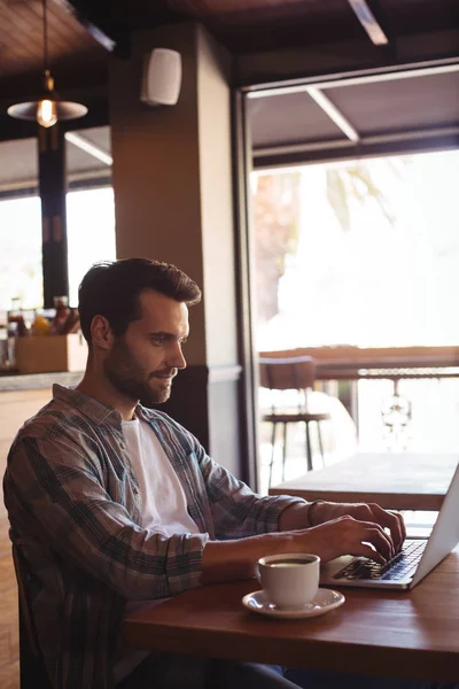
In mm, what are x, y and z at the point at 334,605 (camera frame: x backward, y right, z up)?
(-1045, 123, -307)

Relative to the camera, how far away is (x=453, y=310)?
14.6 metres

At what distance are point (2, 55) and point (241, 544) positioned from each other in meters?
4.11

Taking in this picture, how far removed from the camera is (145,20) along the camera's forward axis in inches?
171

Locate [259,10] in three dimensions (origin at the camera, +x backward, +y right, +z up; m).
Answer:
(-4.25, 0.15, 1.59)

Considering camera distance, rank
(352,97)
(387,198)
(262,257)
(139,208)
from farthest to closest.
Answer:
(262,257)
(387,198)
(352,97)
(139,208)

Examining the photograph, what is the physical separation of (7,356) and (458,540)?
2560 mm

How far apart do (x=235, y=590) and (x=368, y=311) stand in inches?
528

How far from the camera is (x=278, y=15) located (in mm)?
4301

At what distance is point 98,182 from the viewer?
4875 mm

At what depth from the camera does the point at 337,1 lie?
162 inches

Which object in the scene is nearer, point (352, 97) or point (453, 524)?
point (453, 524)

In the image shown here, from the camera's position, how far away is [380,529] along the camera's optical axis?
129 cm

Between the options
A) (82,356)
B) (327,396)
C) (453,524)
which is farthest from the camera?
(327,396)

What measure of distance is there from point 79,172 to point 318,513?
3.70m

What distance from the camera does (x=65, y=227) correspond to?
496cm

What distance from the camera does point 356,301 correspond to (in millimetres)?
14742

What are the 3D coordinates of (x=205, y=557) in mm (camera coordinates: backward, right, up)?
(-1242, -33, -297)

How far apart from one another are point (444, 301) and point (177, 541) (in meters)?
13.5

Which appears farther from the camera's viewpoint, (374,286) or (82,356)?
(374,286)

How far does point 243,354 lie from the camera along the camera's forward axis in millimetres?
4688

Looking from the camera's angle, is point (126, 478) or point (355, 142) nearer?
point (126, 478)

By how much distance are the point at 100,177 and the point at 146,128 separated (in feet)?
1.75
